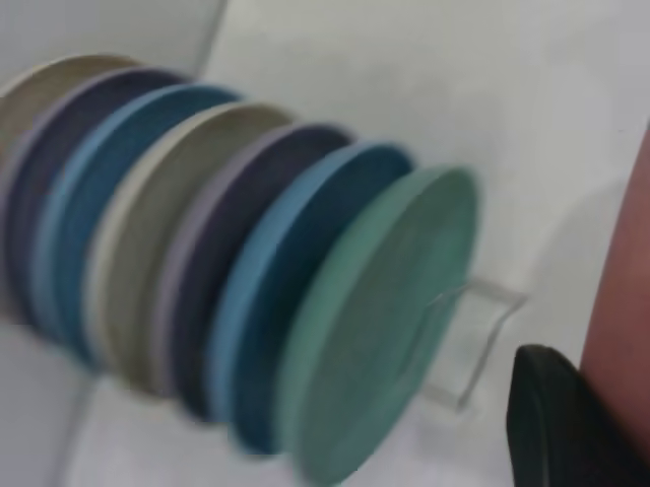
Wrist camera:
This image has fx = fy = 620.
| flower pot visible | No. |
| the spot at column 564, row 67 depth (from camera) | 43 cm. |
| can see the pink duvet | No. |
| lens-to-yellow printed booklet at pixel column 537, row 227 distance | Yellow printed booklet not found. |
| straight-line distance the spot at column 463, row 157 to the rack at pixel column 477, row 340 | 13 cm. |
